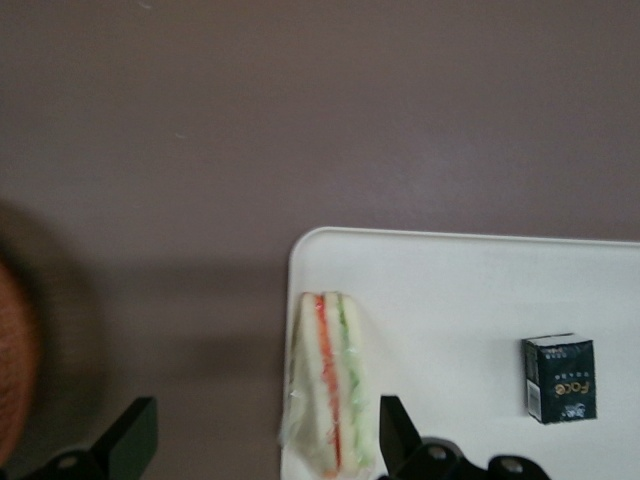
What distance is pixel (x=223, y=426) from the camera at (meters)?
approx. 0.366 m
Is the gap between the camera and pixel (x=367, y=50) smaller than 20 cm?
nope
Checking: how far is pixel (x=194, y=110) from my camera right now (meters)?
approx. 0.359 m
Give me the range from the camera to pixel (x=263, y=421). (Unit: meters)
approx. 0.367 m
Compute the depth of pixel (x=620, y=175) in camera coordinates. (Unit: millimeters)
approx. 372 mm
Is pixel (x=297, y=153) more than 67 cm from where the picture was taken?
nope
